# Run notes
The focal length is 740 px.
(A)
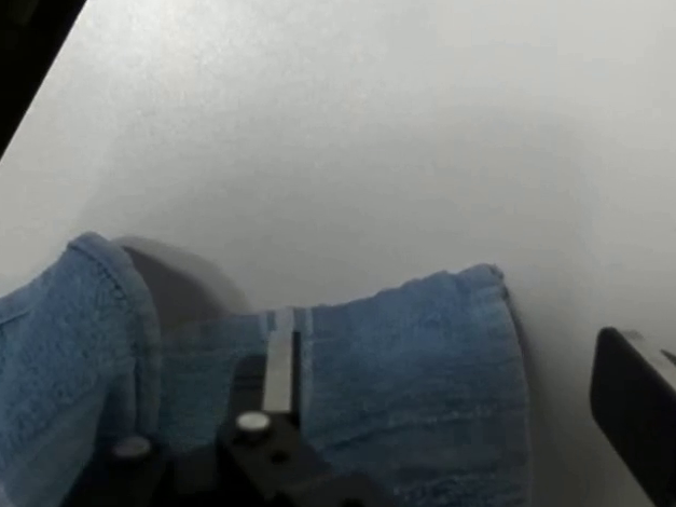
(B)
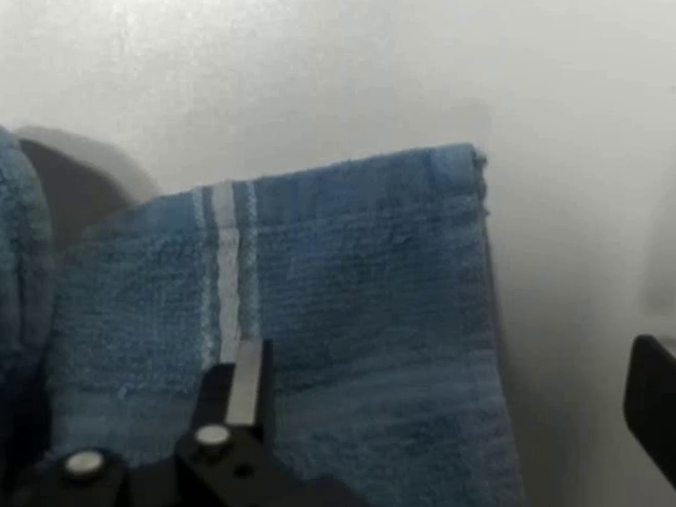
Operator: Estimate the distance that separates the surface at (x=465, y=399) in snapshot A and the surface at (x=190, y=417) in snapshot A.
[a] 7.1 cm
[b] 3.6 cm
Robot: a
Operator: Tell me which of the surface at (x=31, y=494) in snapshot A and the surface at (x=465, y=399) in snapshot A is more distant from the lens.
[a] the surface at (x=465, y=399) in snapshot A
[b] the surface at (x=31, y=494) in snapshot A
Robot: a
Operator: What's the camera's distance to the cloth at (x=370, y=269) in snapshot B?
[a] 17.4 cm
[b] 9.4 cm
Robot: a
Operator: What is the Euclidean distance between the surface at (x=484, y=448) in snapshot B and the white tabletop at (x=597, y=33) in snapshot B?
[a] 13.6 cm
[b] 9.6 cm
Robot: b
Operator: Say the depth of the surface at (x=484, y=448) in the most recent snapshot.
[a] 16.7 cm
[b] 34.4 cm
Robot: a
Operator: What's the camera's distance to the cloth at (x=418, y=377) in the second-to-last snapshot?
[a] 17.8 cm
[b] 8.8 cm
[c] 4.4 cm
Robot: a
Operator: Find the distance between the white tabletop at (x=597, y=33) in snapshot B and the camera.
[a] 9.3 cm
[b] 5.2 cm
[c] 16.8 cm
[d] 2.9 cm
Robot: c
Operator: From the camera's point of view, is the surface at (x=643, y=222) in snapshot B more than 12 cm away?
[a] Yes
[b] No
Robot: a
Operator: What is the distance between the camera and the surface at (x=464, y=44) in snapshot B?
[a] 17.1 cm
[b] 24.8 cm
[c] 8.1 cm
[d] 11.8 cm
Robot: a
